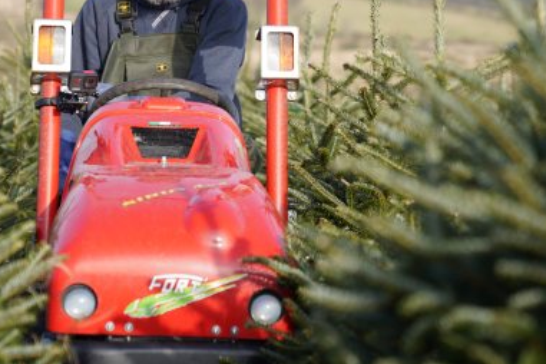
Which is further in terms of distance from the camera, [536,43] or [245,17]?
[245,17]

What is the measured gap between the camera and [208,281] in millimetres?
3698

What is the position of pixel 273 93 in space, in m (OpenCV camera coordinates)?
(0.00, -0.38, 4.85)

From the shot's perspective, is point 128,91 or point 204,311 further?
point 128,91

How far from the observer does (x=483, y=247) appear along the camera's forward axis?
7.97 feet

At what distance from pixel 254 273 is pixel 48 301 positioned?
69 centimetres

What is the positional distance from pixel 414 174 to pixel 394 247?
1777 millimetres

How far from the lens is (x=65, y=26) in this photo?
464 cm

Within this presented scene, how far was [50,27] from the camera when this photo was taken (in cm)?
462

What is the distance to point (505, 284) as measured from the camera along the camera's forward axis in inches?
98.7

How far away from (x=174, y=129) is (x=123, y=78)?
1.64 meters

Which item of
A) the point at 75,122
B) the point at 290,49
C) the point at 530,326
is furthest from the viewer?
the point at 75,122

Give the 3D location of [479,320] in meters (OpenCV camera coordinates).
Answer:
(0.42, 0.28, 2.34)

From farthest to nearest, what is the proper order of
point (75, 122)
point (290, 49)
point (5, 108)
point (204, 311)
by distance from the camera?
1. point (5, 108)
2. point (75, 122)
3. point (290, 49)
4. point (204, 311)

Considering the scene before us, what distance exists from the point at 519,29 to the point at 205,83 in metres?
3.36

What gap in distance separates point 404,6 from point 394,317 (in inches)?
1914

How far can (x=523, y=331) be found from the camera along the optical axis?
2.35 meters

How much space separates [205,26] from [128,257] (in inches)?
113

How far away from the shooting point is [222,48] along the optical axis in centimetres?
602

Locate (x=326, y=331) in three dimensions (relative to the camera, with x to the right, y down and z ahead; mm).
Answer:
(133, 380, 2902)

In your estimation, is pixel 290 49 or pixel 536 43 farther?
pixel 290 49

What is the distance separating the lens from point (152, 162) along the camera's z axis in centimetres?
461

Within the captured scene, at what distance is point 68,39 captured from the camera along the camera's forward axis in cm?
464
